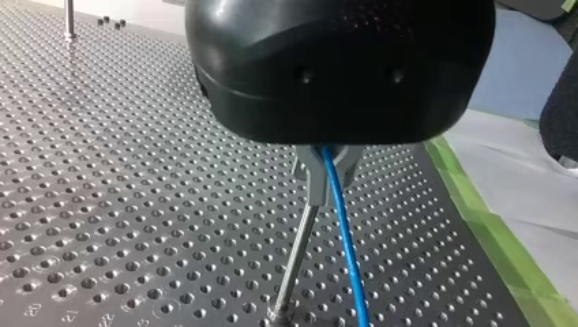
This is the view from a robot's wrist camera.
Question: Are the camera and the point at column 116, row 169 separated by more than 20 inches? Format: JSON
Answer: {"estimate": false}

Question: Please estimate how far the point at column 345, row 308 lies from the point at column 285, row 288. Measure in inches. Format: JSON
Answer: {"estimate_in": 2.2}

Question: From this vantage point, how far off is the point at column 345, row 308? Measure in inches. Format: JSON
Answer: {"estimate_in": 11.3}

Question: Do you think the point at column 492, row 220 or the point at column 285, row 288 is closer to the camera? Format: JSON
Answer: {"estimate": "point at column 285, row 288"}

